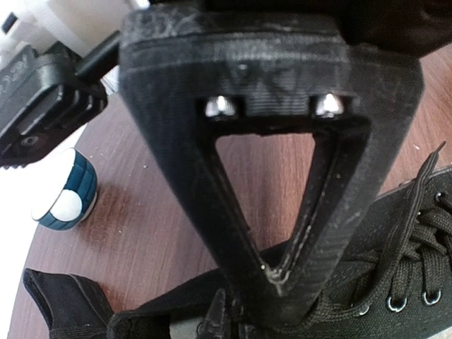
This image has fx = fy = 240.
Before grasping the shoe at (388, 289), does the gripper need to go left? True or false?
false
